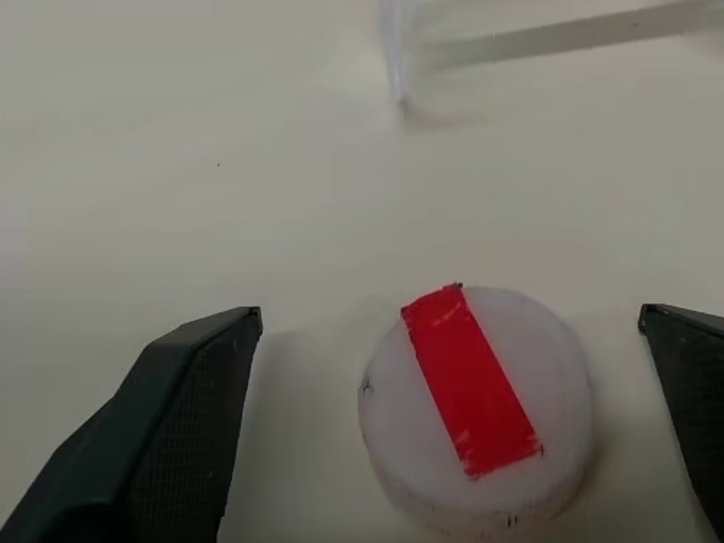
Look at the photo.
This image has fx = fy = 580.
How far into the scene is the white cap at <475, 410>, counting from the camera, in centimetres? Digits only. 8.2
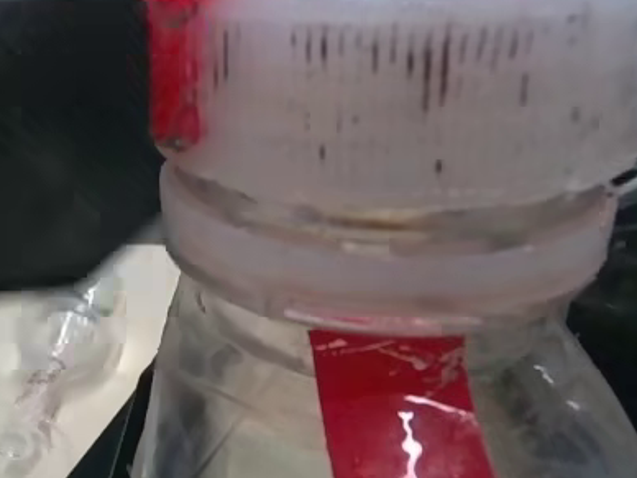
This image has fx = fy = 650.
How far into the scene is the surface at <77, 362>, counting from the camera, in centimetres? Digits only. 40.8
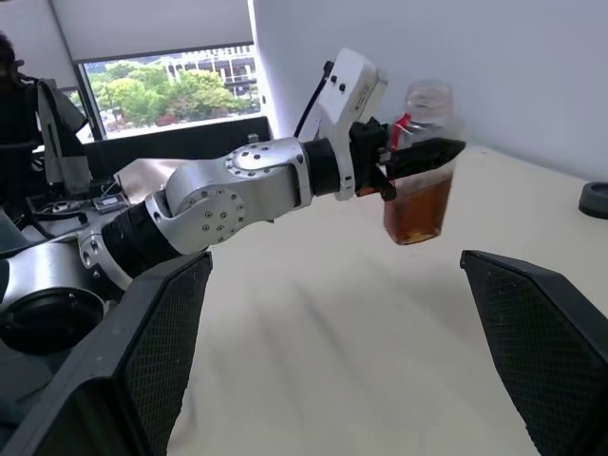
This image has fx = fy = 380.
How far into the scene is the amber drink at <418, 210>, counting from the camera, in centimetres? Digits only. 35.3
